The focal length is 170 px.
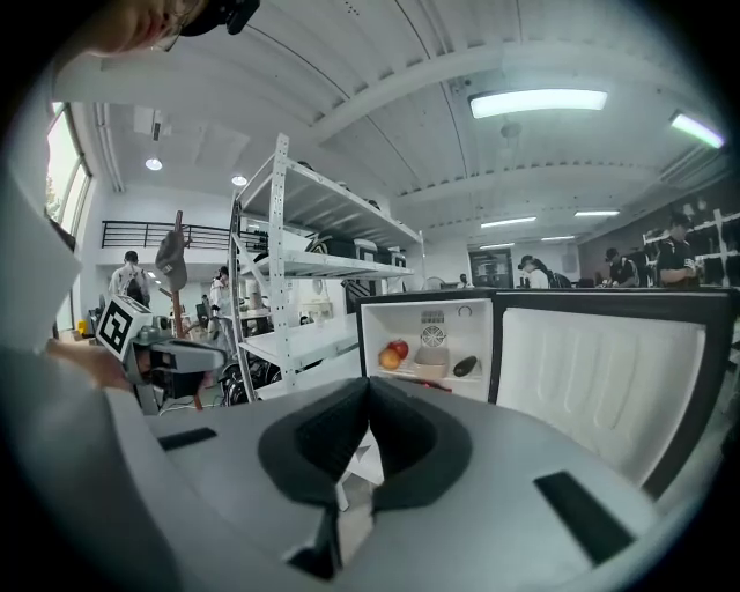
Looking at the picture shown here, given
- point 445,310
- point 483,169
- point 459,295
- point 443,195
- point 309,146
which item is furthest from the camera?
point 443,195

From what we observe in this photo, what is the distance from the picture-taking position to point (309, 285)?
4.636 meters

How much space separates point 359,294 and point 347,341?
365.0 cm

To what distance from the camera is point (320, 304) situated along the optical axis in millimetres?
4374

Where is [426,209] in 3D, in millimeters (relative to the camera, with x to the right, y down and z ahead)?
(1169, -1756, 3375)

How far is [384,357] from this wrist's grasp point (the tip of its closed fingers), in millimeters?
511

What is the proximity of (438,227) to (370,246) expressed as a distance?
3.672 metres

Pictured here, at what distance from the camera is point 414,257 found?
16.154 feet

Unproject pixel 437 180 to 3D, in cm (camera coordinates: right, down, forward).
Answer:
(105.7, -177.0, 237.3)

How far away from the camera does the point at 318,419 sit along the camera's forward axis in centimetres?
5.9

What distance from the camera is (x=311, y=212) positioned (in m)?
1.143

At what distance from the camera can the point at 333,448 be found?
0.064 meters

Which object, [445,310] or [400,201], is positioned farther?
[400,201]

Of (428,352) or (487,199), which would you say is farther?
(487,199)

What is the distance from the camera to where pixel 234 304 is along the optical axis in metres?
0.893

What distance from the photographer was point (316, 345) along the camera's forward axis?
78.3cm

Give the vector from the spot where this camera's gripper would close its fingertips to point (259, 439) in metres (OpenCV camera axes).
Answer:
(-0.028, -0.007, -0.066)

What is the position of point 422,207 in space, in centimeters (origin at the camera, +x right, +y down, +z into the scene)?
(106.5, -175.2, 327.6)

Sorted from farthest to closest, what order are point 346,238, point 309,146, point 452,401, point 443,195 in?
point 443,195 > point 309,146 > point 346,238 > point 452,401

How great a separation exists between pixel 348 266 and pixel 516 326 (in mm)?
797

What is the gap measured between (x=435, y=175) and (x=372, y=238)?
4.920 ft

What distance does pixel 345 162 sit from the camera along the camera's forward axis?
6.061 ft

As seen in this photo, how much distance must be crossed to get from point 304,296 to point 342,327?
3.890 m

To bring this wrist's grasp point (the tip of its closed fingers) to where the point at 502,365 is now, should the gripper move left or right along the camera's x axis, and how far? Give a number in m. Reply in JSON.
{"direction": "right", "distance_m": 0.288}

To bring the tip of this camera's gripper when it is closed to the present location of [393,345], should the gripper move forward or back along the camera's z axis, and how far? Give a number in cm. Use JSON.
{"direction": "forward", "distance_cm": 56.2}

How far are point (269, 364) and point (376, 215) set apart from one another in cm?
153.1

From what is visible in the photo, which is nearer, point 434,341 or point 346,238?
point 434,341
